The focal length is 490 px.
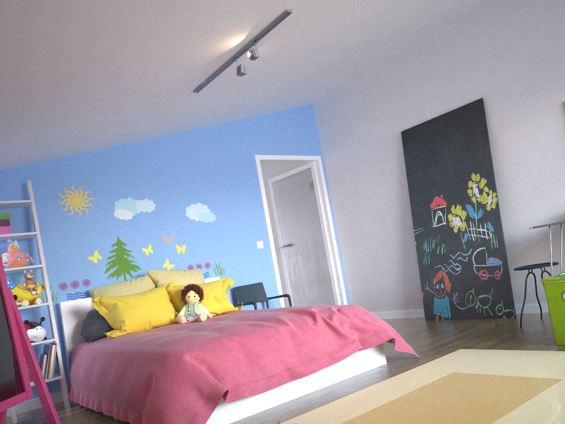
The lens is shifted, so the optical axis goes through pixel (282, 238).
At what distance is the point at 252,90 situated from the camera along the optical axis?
448cm

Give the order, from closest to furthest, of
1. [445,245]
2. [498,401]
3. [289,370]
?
[498,401] → [289,370] → [445,245]

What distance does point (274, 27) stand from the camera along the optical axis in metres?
3.01

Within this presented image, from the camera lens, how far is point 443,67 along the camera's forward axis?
4834 mm

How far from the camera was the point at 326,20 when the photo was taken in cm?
330

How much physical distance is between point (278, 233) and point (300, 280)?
75 centimetres

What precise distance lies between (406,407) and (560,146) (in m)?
2.92

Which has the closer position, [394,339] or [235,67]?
[394,339]

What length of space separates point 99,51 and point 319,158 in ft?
13.2

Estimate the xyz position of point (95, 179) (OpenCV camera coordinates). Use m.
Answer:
(-1.73, -0.55, 4.50)

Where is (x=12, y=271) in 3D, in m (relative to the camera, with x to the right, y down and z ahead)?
(-2.15, 0.26, 3.89)

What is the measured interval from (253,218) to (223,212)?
1.26ft

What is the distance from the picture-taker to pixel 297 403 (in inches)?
108

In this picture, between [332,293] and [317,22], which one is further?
[332,293]

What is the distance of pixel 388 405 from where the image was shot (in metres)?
2.40

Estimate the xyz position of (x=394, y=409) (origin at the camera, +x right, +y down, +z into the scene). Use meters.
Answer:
(0.53, 0.81, 2.31)

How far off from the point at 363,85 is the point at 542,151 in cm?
222

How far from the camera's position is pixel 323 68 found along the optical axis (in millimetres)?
4642

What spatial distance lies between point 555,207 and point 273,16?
2.87 m

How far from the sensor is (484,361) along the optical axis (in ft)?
9.57

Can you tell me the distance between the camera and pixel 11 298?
2.39 m

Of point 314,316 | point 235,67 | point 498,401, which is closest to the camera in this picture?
point 498,401
